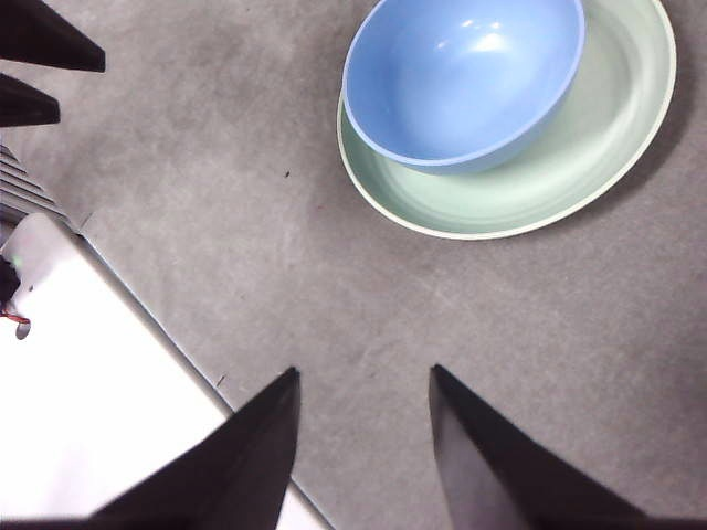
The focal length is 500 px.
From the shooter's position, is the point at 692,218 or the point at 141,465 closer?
the point at 692,218

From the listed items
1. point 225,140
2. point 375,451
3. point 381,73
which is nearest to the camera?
point 375,451

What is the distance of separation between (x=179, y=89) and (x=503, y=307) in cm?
35.0

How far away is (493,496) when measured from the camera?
0.078 m

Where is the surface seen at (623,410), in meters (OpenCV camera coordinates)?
(0.130, 0.073, 0.249)

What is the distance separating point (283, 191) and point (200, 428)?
0.178 meters

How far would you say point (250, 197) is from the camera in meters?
0.386

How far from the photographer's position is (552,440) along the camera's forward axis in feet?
0.845

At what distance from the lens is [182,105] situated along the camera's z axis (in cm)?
44.7

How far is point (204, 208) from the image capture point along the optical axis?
401mm

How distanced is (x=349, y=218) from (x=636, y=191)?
17.5cm

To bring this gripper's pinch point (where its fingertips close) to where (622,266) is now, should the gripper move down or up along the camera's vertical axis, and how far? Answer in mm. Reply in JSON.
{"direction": "up", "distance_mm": 28}

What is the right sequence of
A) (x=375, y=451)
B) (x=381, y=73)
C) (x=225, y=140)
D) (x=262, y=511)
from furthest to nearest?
(x=225, y=140)
(x=381, y=73)
(x=375, y=451)
(x=262, y=511)

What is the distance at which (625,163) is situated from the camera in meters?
0.262

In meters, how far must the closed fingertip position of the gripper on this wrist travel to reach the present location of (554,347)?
0.179

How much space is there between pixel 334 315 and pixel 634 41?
0.786 ft

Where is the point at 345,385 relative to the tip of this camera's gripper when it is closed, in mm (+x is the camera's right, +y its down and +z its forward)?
(-12, 47, 189)

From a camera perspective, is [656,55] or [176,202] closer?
[656,55]

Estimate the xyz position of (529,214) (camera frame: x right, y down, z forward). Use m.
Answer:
(0.096, -0.028, 0.286)

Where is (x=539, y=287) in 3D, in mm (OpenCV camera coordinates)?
(100, 14, 281)

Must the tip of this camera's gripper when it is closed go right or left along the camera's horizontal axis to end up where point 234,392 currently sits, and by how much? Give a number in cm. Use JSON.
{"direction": "left", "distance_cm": 8.8}

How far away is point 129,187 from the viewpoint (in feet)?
1.459

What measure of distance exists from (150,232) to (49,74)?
0.920 ft

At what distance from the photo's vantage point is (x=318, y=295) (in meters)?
0.338

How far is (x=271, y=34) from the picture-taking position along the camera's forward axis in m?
0.426

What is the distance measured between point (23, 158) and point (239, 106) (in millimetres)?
274

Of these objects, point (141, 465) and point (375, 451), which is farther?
point (141, 465)
